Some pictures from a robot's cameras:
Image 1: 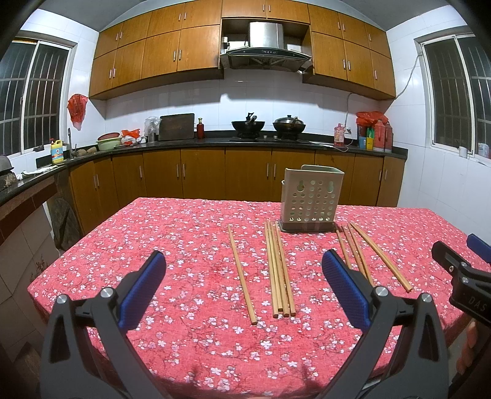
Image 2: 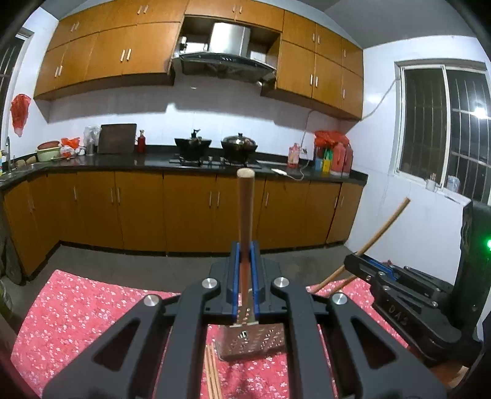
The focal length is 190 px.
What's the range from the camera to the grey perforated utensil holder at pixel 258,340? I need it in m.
0.240
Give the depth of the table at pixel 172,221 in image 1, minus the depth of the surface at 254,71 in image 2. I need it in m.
-0.871
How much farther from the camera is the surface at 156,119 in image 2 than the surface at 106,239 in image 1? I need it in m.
1.207
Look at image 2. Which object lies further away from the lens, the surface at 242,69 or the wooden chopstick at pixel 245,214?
surface at 242,69
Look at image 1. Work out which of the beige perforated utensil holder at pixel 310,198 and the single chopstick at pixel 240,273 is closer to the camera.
single chopstick
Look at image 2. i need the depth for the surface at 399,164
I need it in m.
1.378
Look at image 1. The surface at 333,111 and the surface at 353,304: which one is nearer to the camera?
surface at 353,304
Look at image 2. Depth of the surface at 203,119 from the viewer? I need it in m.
1.663
